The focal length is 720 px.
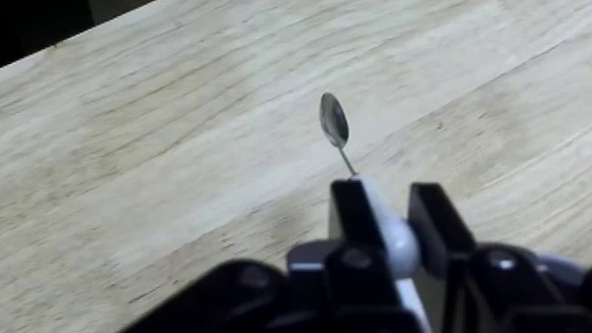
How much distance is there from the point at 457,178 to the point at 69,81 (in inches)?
8.87

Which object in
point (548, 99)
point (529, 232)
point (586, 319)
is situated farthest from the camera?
point (548, 99)

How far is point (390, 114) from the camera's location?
41.9cm

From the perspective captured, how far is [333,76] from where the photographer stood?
42.1cm

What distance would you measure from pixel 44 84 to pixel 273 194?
0.141 metres

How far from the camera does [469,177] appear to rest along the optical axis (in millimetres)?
413

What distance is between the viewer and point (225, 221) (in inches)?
15.13

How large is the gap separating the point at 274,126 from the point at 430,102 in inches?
3.70

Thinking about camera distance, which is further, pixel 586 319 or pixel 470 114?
pixel 470 114

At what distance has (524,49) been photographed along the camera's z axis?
445 millimetres

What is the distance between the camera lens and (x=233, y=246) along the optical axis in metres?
0.381

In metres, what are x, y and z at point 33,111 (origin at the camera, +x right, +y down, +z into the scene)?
(-0.144, -0.030, 0.388)

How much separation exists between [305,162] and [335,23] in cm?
9.1

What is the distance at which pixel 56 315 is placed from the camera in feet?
1.169

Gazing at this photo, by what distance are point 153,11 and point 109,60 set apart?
4.0 cm

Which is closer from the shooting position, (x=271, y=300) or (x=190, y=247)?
(x=271, y=300)

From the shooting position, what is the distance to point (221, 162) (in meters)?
0.394

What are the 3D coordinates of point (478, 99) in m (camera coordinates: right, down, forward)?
(0.107, -0.040, 0.430)

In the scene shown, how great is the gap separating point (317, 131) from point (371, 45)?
0.066 meters

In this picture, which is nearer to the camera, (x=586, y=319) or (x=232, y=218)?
(x=586, y=319)

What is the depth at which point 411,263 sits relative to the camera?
0.501ft

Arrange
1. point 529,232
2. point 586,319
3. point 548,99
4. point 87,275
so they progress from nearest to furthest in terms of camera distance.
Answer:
point 586,319 < point 87,275 < point 529,232 < point 548,99

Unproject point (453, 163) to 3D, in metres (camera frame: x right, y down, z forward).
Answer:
(0.089, -0.002, 0.414)
